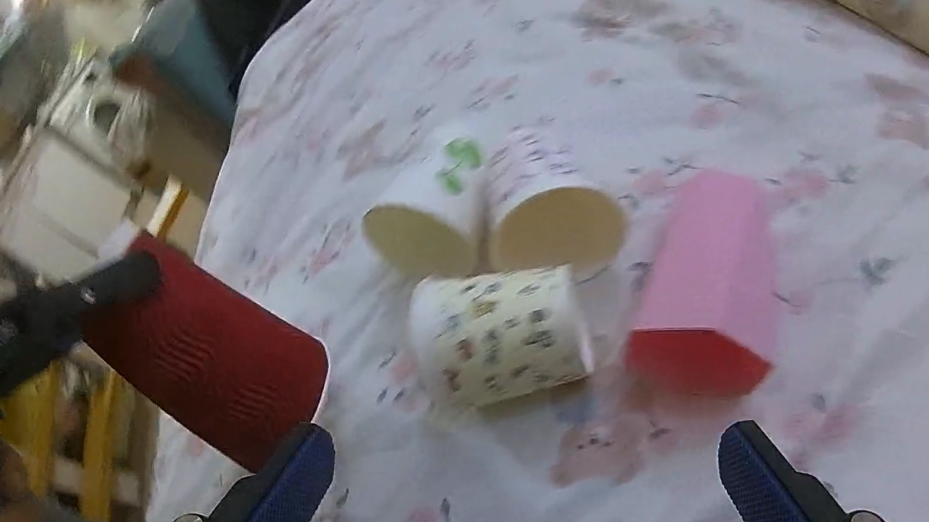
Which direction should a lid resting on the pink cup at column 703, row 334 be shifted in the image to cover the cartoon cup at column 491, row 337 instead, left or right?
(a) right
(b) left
(b) left
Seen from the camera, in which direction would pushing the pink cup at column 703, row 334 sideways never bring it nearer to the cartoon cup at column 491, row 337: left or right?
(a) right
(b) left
(a) right
